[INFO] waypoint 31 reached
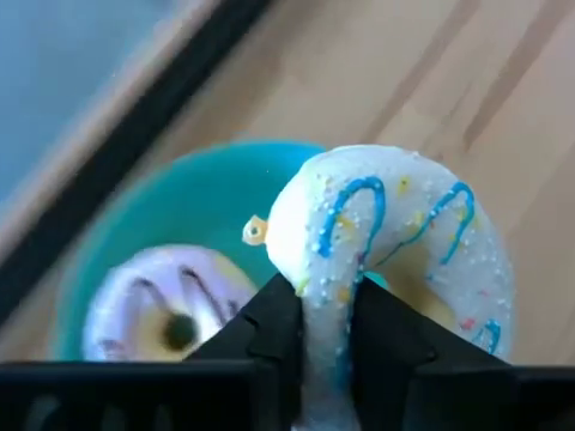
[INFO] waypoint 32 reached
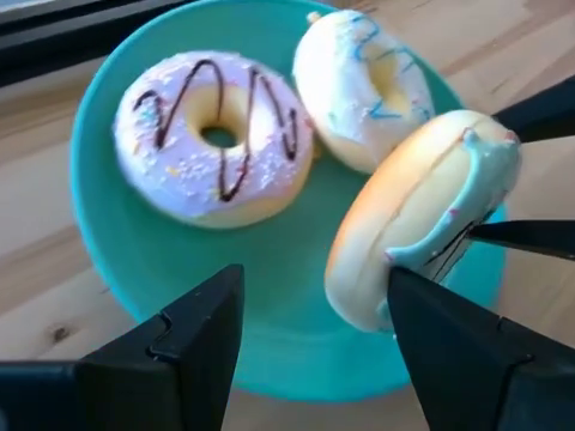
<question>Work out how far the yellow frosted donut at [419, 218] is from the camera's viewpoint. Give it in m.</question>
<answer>It's roughly 0.10 m from the lens.</answer>
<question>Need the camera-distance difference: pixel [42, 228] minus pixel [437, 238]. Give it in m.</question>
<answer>About 0.05 m.</answer>
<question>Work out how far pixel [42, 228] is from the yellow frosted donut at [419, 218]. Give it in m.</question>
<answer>That's roughly 0.14 m.</answer>
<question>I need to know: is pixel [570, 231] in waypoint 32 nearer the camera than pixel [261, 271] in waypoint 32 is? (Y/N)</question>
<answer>Y</answer>
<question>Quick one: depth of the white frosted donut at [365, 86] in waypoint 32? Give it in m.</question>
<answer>The white frosted donut at [365, 86] in waypoint 32 sits about 0.17 m away.</answer>
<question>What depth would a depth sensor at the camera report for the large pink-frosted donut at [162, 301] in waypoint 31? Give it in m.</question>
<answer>Close to 0.17 m.</answer>
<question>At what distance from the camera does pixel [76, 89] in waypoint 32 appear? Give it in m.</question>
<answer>I'd estimate 0.18 m.</answer>
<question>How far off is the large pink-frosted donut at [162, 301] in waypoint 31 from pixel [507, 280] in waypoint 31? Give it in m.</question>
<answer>Roughly 0.13 m in a straight line.</answer>
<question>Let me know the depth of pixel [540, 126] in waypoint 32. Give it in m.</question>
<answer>I'd estimate 0.13 m.</answer>
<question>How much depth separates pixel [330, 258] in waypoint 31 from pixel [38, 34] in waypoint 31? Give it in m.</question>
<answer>Depth difference is 0.14 m.</answer>
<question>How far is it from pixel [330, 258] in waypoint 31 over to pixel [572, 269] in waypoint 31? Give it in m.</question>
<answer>~0.18 m</answer>
